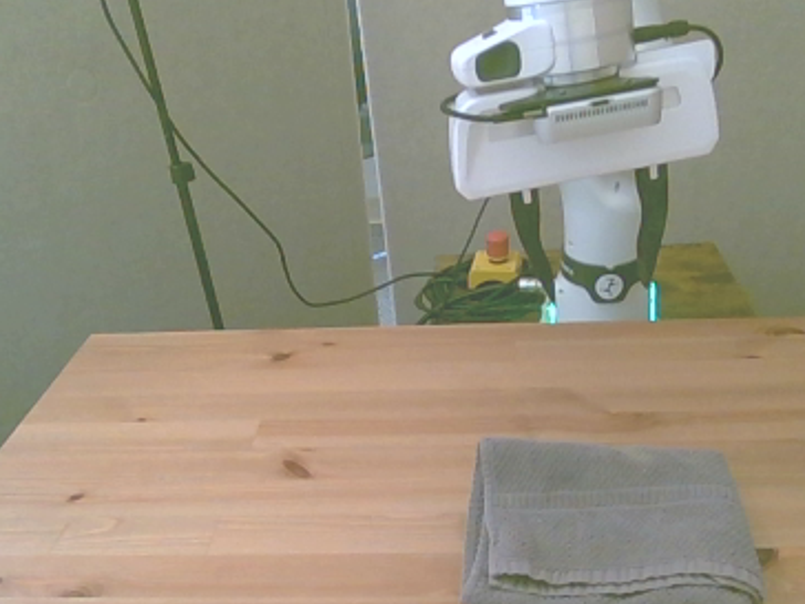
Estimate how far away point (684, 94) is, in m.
0.618
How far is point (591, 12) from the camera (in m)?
0.563
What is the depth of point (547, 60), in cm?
57.7
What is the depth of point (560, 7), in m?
0.561
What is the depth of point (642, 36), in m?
0.609
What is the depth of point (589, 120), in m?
0.619
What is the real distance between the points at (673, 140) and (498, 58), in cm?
14.5
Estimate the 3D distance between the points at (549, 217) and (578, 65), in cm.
11.7
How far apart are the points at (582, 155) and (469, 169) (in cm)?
8.3
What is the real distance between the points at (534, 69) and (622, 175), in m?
0.111
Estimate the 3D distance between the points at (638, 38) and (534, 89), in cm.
8.6
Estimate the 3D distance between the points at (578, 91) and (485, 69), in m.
0.067
